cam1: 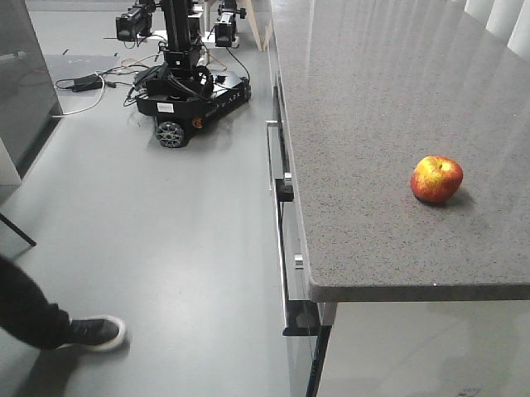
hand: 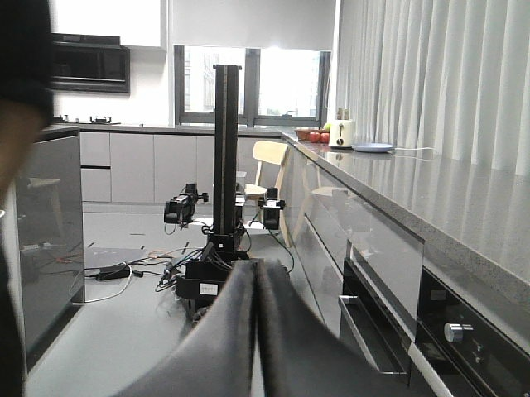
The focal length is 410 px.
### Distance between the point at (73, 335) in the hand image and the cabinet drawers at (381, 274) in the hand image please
Around 1.46 m.

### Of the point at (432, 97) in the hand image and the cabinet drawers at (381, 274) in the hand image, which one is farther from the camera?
The point at (432, 97) in the hand image is the farther one.

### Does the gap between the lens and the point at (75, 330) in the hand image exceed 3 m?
no

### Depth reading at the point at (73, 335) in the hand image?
Somewhere near 1.88 m.

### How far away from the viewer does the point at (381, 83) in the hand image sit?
It's 3.15 m away.

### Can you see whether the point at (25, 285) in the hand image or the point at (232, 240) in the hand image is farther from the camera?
the point at (232, 240) in the hand image

